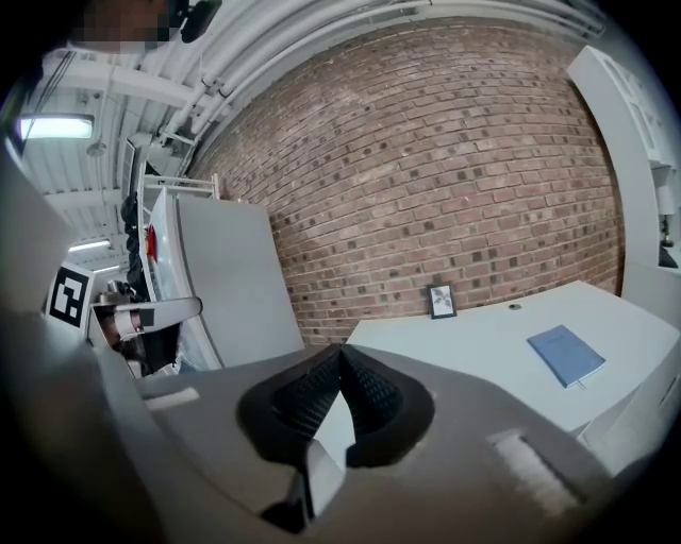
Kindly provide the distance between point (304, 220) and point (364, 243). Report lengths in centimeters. 34.9 cm
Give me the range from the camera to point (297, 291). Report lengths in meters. 0.950 m
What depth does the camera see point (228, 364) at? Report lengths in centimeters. 49.1 cm
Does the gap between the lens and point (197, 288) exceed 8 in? Yes
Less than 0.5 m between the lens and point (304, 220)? No
